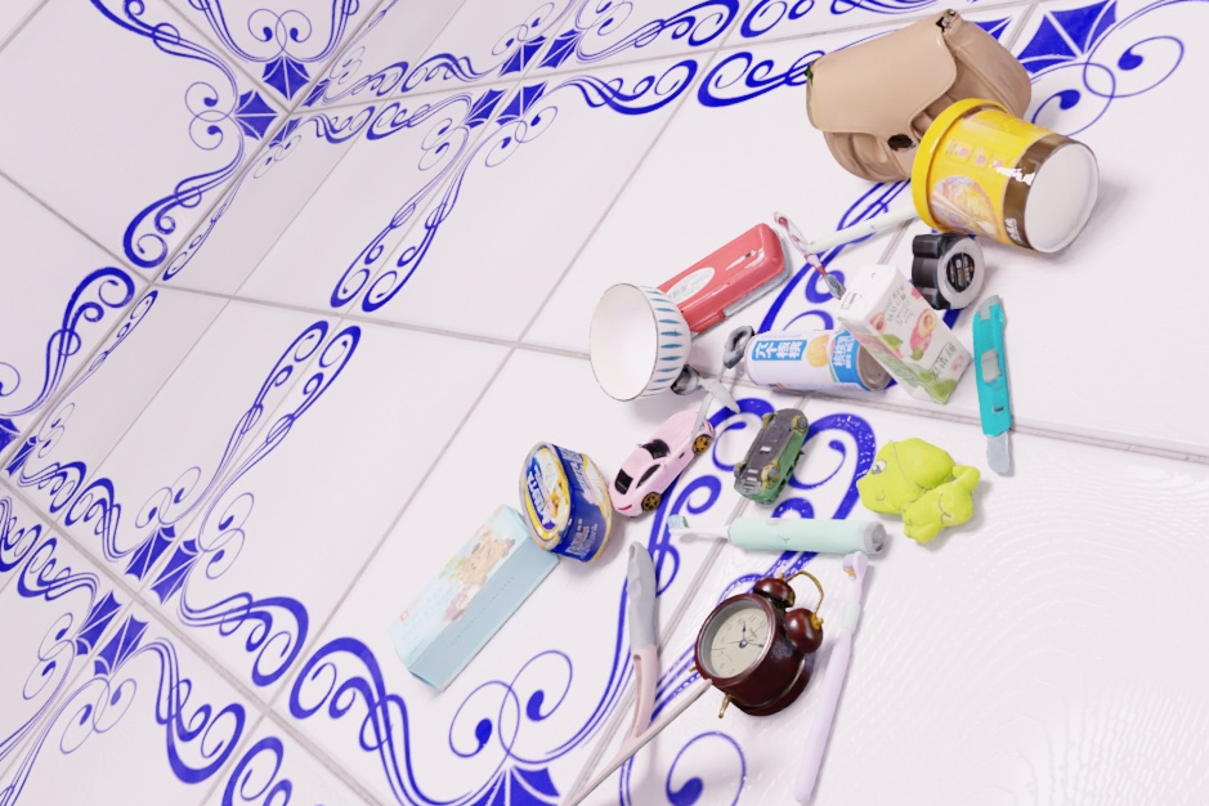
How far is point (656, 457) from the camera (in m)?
1.095
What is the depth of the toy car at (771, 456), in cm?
101.9
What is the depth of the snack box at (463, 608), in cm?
114.7
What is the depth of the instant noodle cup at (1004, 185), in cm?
99.3
